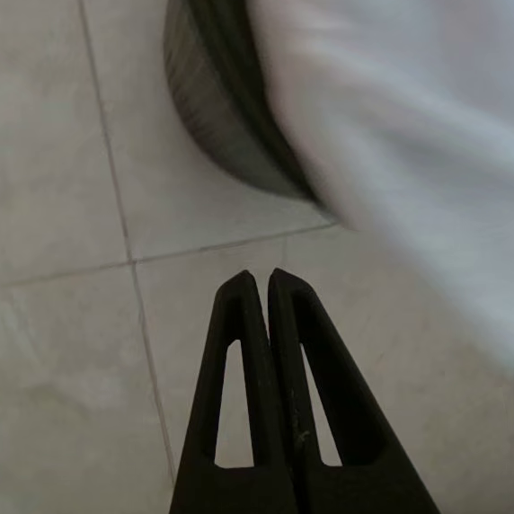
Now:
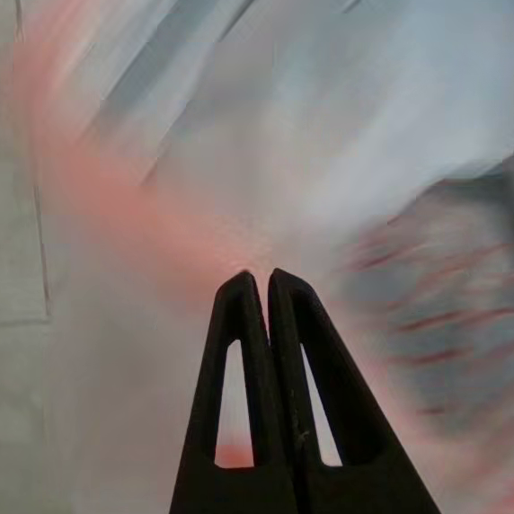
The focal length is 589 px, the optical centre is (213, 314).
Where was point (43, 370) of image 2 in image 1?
[129, 321]
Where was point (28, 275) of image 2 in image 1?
[102, 210]
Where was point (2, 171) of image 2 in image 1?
[62, 92]
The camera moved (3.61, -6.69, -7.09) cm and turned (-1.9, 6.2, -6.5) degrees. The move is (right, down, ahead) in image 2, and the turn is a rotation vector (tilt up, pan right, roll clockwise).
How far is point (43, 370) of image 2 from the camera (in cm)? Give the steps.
Match in image 1: (129, 321)
Lens distortion: small
Without the rotation = (129, 321) rotated by (1.9, -6.2, 6.5) degrees = (64, 288)
Disparity in y = 288 - 370 = -82 px
Pixels from centre = 288 - 314 = -26 px
Depth = (focal length * move down - pixels from centre * move ahead) / disparity = (589 * (-6.69) - (-26) * (-7.09)) / (-82) = (-3940.41 - 184.34) / (-82) = -4124.75 / (-82) = 50.3 cm
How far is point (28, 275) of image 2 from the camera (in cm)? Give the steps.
Match in image 1: (102, 210)
Lens distortion: small
Without the rotation = (102, 210) rotated by (1.9, -6.2, 6.5) degrees = (48, 171)
Disparity in y = 171 - 275 = -104 px
Pixels from centre = 171 - 314 = -143 px
Depth = (focal length * move down - pixels from centre * move ahead) / disparity = (589 * (-6.69) - (-143) * (-7.09)) / (-104) = (-3940.41 - 1013.87) / (-104) = -4954.28 / (-104) = 47.6 cm
